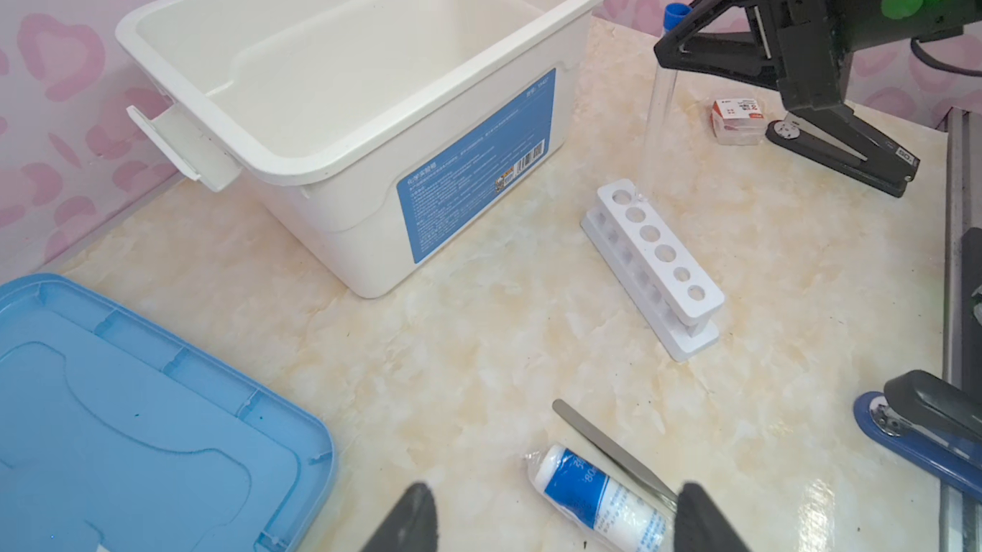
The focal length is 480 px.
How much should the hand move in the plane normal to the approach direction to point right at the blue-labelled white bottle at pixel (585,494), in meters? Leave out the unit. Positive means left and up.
[-0.025, -0.187]
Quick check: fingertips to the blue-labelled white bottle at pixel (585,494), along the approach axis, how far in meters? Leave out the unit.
0.142
